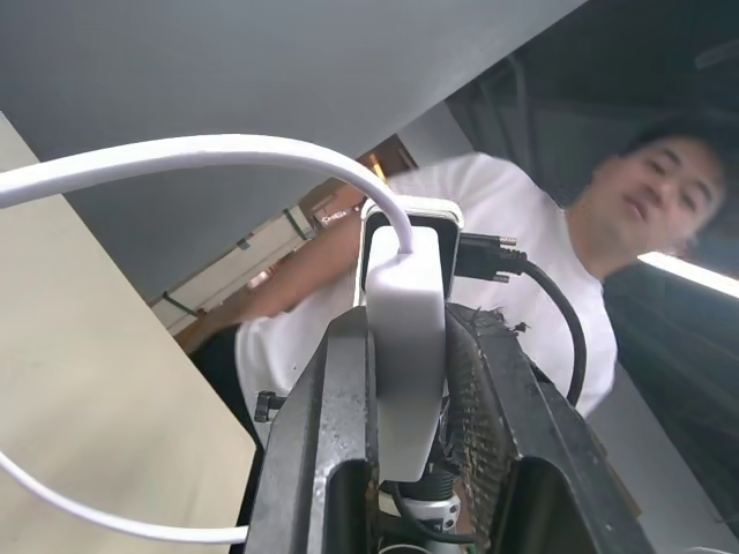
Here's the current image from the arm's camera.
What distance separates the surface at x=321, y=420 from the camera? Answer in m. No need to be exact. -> It's about 0.06 meters away.
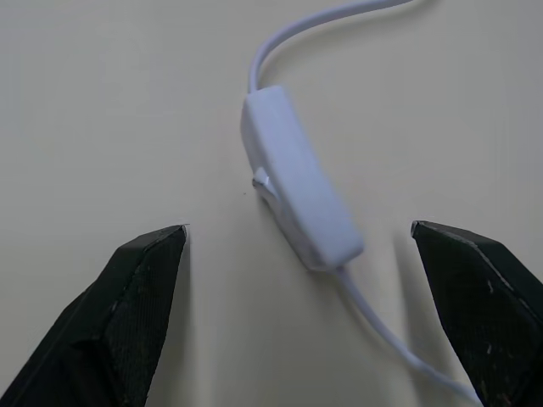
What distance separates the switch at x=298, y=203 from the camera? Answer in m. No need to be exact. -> It's about 0.09 meters away.
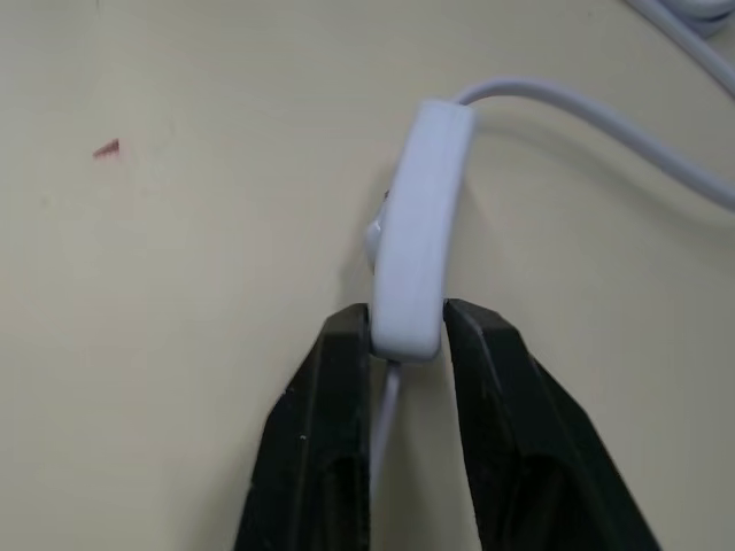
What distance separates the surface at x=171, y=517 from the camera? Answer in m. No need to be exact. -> It's about 0.09 meters away.
